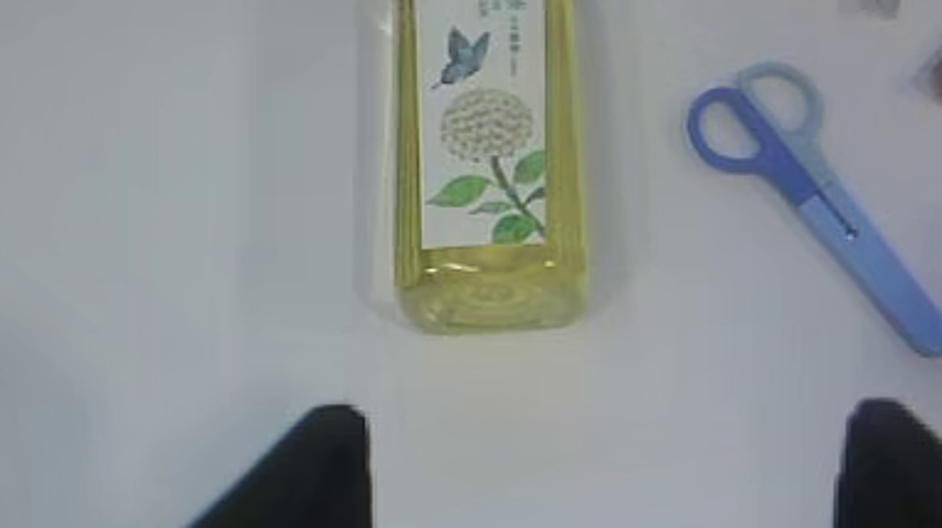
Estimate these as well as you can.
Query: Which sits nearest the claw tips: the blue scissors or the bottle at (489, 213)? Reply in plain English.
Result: The jaws are nearer to one of the blue scissors and the bottle at (489, 213), namely the bottle.
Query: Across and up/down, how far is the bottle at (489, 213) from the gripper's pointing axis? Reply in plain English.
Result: The in-plane displacement from the gripper axis to the bottle at (489, 213) amounts to 3.2 cm left and 7.2 cm down.
